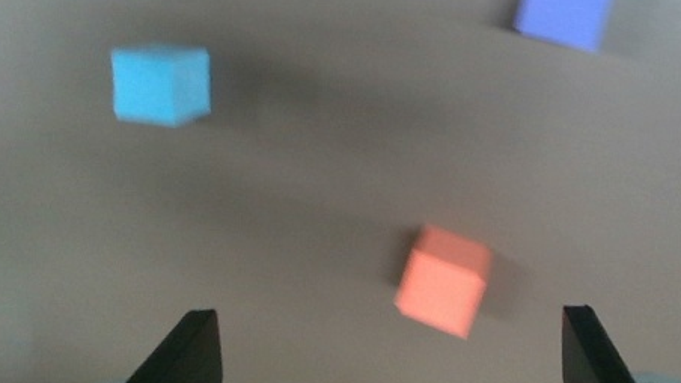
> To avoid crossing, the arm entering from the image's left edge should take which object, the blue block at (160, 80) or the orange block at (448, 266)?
the blue block
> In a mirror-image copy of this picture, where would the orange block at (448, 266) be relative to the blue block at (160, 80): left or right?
left
